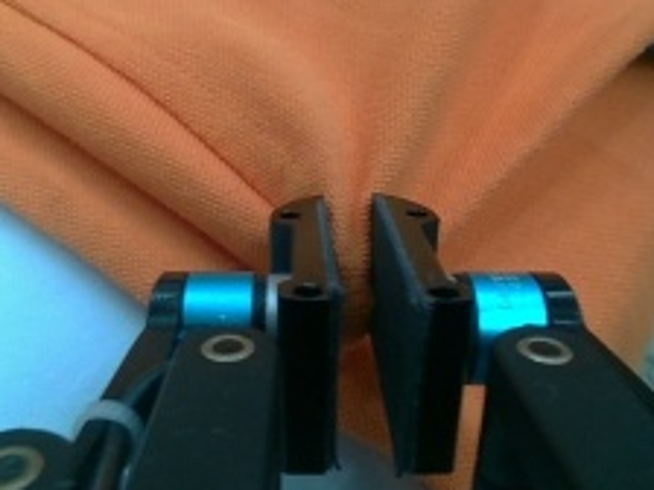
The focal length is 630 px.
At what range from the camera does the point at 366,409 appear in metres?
0.10

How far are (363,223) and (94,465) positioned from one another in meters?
0.06

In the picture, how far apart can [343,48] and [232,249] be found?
0.06m

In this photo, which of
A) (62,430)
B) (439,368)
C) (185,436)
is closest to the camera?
(185,436)

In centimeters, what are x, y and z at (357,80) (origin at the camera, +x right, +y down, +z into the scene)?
(0.6, -3.4, 13.2)

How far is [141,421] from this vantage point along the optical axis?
6.8 cm

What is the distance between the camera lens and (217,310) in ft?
0.27

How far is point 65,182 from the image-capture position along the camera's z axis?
10.2cm

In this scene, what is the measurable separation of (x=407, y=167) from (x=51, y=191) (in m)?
0.06

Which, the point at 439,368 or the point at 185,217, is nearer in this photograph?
the point at 439,368

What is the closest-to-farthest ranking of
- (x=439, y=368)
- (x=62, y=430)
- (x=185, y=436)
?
(x=185, y=436) < (x=439, y=368) < (x=62, y=430)

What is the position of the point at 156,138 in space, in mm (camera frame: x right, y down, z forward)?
(-28, -18, 103)

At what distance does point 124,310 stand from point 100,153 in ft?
0.09

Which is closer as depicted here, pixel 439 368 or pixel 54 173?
pixel 439 368

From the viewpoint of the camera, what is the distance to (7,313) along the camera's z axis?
0.11 meters

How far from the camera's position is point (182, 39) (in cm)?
11.6

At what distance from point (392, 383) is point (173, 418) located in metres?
0.04

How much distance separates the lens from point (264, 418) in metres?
0.06

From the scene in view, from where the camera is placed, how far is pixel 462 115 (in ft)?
0.46

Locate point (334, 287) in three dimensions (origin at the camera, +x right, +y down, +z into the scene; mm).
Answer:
(1, 5, 80)

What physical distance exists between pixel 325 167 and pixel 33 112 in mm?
52

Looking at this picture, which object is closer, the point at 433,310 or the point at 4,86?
the point at 433,310

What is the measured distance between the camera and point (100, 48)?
11.1cm
